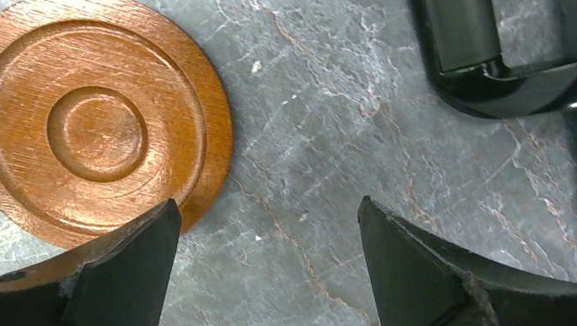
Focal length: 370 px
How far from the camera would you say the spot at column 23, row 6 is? 13.0 centimetres.
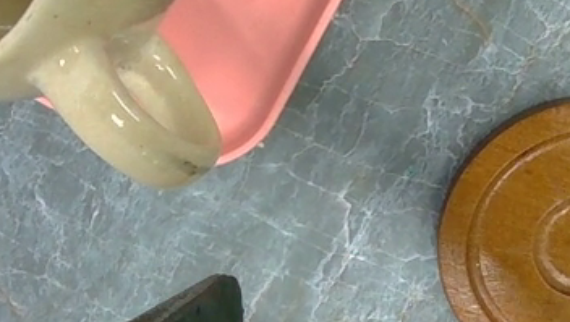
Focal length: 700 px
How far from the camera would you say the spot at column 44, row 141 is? 27.4 centimetres.
